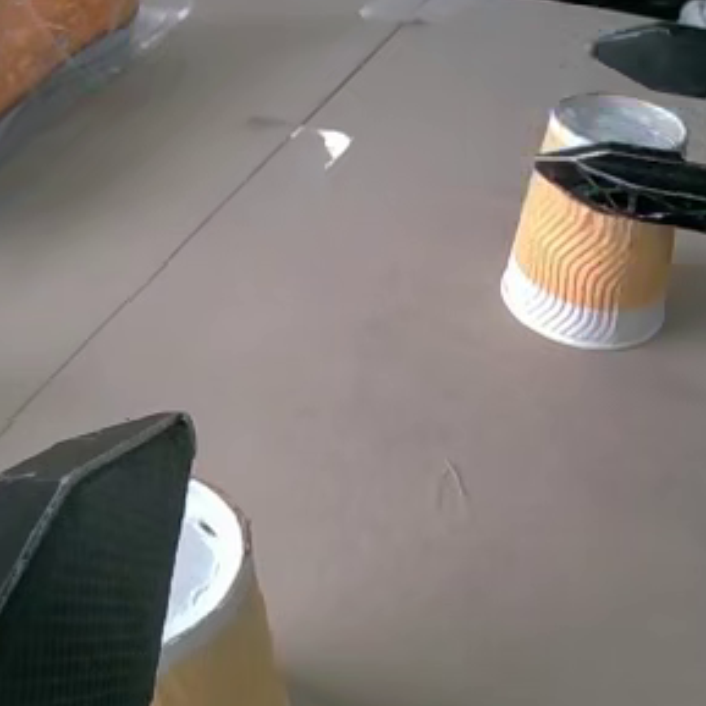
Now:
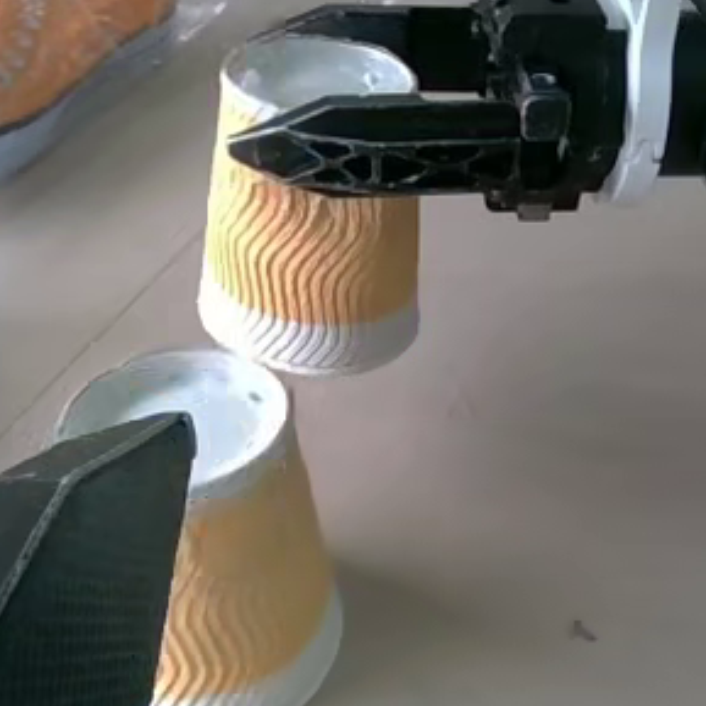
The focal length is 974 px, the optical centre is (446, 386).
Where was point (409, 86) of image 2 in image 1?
moved
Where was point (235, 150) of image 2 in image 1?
moved
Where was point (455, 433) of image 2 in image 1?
[427, 520]
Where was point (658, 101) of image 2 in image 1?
moved
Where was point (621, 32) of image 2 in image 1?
moved
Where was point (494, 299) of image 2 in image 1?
[472, 361]
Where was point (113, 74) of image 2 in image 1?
[65, 86]
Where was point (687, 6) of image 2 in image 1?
moved
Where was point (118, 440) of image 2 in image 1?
on the gripper
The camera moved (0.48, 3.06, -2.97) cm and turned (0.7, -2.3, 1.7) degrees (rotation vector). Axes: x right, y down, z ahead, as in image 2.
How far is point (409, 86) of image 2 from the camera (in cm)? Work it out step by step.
In image 1: it moved, so can't triangulate
Depth by eye ≈ 25.7 cm
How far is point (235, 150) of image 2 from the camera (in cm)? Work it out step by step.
In image 1: it moved, so can't triangulate
Depth by eye ≈ 24.2 cm
